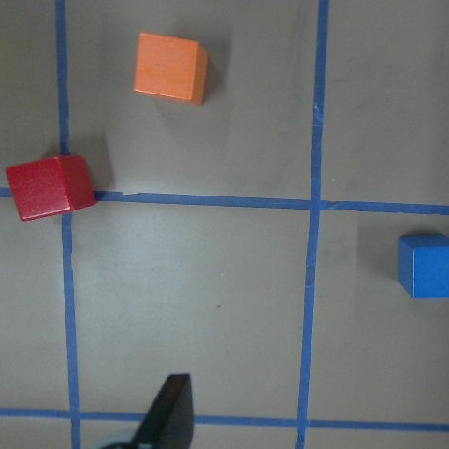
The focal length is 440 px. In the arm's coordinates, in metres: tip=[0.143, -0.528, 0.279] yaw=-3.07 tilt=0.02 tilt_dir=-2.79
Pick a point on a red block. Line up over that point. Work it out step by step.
Red block: at (50, 186)
Where the gripper would land: (297, 252)
Offset right in the picture: about -0.213 m
Offset up in the picture: about 0.072 m
Picture right, in the arm's axes = (cos(yaw), sin(yaw)) = (cos(-3.07), sin(-3.07)) = (-0.997, -0.072)
Picture up, in the arm's axes = (-sin(yaw), cos(yaw)) = (0.072, -0.997)
Move = offset right * picture right + offset up * picture up = -0.213 * (-0.997, -0.072) + 0.072 * (0.072, -0.997) = (0.218, -0.056) m
Target = tip + move = (0.143, -0.528) + (0.218, -0.056) = (0.361, -0.584) m
Length of the move = sqrt(0.218^2 + (-0.056)^2) = 0.225 m
Lined up to begin with (within 0.02 m)? 0.225 >= 0.02, so no
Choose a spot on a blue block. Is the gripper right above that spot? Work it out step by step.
Blue block: at (431, 259)
Where the gripper would land: (297, 252)
Offset right in the picture: about 0.118 m
Offset up in the picture: about 0.000 m
Picture right, in the arm's axes = (cos(yaw), sin(yaw)) = (cos(-3.07), sin(-3.07)) = (-0.997, -0.072)
Picture up, in the arm's axes = (-sin(yaw), cos(yaw)) = (0.072, -0.997)
Move = offset right * picture right + offset up * picture up = 0.118 * (-0.997, -0.072) + 0.000 * (0.072, -0.997) = (-0.118, -0.008) m
Target = tip + move = (0.143, -0.528) + (-0.118, -0.008) = (0.025, -0.536) m
Length of the move = sqrt((-0.118)^2 + (-0.008)^2) = 0.118 m
Lined up (within 0.02 m)? 0.118 >= 0.02, so no
